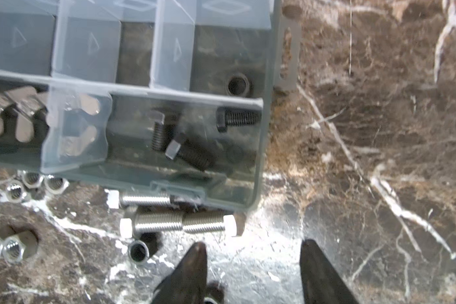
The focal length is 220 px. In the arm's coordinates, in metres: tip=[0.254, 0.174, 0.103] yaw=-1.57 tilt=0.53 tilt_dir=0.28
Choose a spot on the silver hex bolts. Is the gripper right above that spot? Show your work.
Silver hex bolts: at (178, 223)
Where the gripper would land: (269, 194)
Gap right in the image: about -0.074 m
Gap up in the image: about -0.021 m
Image right, in the arm's axes = (cos(yaw), sin(yaw)) = (cos(-1.57), sin(-1.57)) = (0.001, -1.000)
Image up, in the arm's axes = (-sin(yaw), cos(yaw)) = (1.000, 0.001)
Move = gap right * image right + gap up * image up = -0.074 * (0.001, -1.000) + (-0.021) * (1.000, 0.001) = (-0.021, 0.074) m
New position = tip + move = (0.254, 0.174) + (-0.021, 0.074) = (0.233, 0.248) m
Distance to move = sqrt((-0.021)^2 + 0.074^2) = 0.077 m
Lined up (within 0.02 m)? 0.077 >= 0.02, so no
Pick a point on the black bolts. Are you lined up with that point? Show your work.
Black bolts: at (188, 150)
Where the gripper would land: (269, 194)
Gap right in the image: about -0.064 m
Gap up in the image: about 0.036 m
Image right, in the arm's axes = (cos(yaw), sin(yaw)) = (cos(-1.57), sin(-1.57)) = (0.001, -1.000)
Image up, in the arm's axes = (-sin(yaw), cos(yaw)) = (1.000, 0.001)
Move = gap right * image right + gap up * image up = -0.064 * (0.001, -1.000) + 0.036 * (1.000, 0.001) = (0.036, 0.064) m
New position = tip + move = (0.254, 0.174) + (0.036, 0.064) = (0.290, 0.238) m
Distance to move = sqrt(0.036^2 + 0.064^2) = 0.073 m
Lined up (within 0.02 m)? 0.073 >= 0.02, so no
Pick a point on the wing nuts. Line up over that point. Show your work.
Wing nuts: at (25, 128)
Where the gripper would land: (269, 194)
Gap right in the image: about -0.221 m
Gap up in the image: about 0.053 m
Image right, in the arm's axes = (cos(yaw), sin(yaw)) = (cos(-1.57), sin(-1.57)) = (0.001, -1.000)
Image up, in the arm's axes = (-sin(yaw), cos(yaw)) = (1.000, 0.001)
Move = gap right * image right + gap up * image up = -0.221 * (0.001, -1.000) + 0.053 * (1.000, 0.001) = (0.053, 0.221) m
New position = tip + move = (0.254, 0.174) + (0.053, 0.221) = (0.307, 0.395) m
Distance to move = sqrt(0.053^2 + 0.221^2) = 0.227 m
Lined up before the move (within 0.02 m)? 0.227 >= 0.02, so no
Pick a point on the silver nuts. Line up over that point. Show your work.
Silver nuts: at (7, 249)
Where the gripper would land: (269, 194)
Gap right in the image: about -0.248 m
Gap up in the image: about -0.053 m
Image right, in the arm's axes = (cos(yaw), sin(yaw)) = (cos(-1.57), sin(-1.57)) = (0.001, -1.000)
Image up, in the arm's axes = (-sin(yaw), cos(yaw)) = (1.000, 0.001)
Move = gap right * image right + gap up * image up = -0.248 * (0.001, -1.000) + (-0.053) * (1.000, 0.001) = (-0.053, 0.248) m
New position = tip + move = (0.254, 0.174) + (-0.053, 0.248) = (0.201, 0.422) m
Distance to move = sqrt((-0.053)^2 + 0.248^2) = 0.254 m
Lined up before the move (within 0.02 m)? 0.254 >= 0.02, so no
